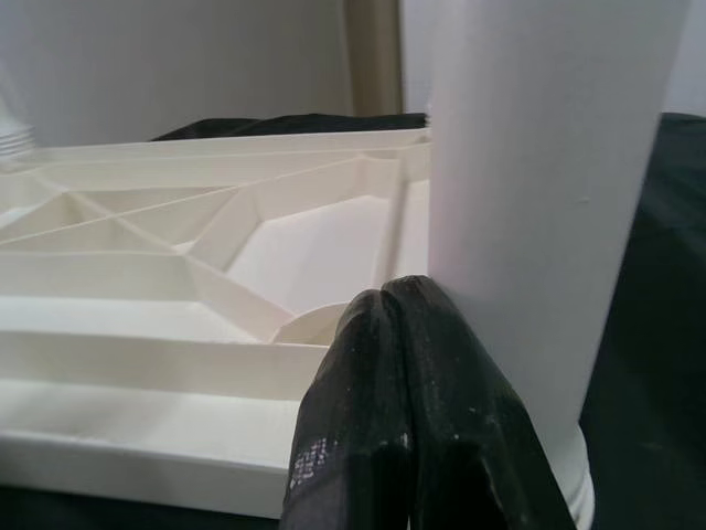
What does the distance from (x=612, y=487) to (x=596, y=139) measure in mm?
116

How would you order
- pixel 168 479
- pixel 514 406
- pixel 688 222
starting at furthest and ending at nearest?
1. pixel 688 222
2. pixel 168 479
3. pixel 514 406

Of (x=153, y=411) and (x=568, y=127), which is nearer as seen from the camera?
(x=568, y=127)

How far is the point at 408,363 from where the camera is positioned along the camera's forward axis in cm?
6.5

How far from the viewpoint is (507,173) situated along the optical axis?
81mm

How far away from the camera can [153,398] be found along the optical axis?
0.542ft

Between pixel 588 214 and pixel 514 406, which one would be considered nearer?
pixel 514 406

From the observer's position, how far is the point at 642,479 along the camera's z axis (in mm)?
140

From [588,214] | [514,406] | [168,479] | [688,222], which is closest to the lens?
[514,406]

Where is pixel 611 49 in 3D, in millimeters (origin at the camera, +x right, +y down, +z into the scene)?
(42, -34, 71)

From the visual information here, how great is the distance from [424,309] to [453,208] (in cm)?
2.4

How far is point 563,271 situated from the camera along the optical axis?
0.09 m

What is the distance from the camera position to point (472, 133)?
0.08m

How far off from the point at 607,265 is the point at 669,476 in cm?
9.8

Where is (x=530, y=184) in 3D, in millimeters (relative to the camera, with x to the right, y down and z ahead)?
(33, -13, 81)

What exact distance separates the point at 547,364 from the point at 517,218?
0.124 ft

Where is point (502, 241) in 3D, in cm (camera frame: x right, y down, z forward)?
(2.9, -0.3, 8.7)

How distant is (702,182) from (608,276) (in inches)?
11.60

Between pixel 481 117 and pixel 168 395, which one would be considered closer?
pixel 481 117

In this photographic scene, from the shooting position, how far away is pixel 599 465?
144mm

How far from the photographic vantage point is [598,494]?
0.14 m

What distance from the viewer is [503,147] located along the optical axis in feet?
0.26
